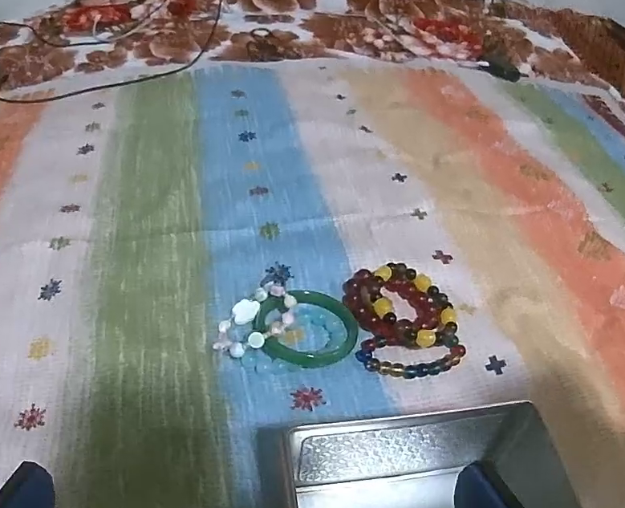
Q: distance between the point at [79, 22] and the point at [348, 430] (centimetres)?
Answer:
94.9
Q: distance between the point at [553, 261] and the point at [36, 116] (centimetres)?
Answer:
67.0
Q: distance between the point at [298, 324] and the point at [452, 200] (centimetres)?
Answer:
23.2
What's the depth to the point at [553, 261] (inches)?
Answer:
17.5
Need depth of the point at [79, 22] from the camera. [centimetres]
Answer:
83.5
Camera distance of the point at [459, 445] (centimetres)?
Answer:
26.1
